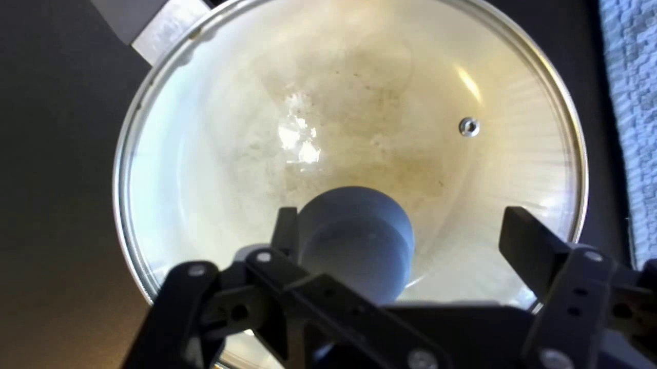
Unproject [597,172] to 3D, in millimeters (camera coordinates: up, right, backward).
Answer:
(10, 204, -288)

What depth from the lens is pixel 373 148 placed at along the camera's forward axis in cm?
26.8

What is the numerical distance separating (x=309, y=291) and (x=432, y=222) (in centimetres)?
20.7

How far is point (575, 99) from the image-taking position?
27.0 cm

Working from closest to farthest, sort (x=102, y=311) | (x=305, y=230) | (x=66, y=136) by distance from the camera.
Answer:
(x=305, y=230) < (x=66, y=136) < (x=102, y=311)

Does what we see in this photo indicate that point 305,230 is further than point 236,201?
No

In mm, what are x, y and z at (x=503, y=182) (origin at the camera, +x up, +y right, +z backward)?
(2, 113, -245)

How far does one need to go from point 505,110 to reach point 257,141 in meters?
0.162

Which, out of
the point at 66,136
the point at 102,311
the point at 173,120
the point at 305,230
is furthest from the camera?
the point at 102,311

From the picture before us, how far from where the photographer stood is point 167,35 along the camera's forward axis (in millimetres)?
218

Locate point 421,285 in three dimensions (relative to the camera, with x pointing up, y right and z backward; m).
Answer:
(-0.077, 0.071, -0.291)

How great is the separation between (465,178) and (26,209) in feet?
1.099

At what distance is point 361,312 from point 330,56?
198mm

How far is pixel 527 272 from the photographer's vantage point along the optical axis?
5.50 inches

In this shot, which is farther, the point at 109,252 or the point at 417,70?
the point at 109,252

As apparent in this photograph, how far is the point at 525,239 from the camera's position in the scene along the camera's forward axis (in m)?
0.141

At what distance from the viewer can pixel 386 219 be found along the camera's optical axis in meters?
0.177

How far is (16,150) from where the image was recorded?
0.919 feet

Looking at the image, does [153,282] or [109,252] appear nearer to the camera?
[153,282]

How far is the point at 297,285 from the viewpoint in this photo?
95 mm

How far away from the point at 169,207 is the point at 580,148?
248 mm

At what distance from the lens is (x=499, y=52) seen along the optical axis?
8.15 inches

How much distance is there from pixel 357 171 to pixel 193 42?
0.441 ft
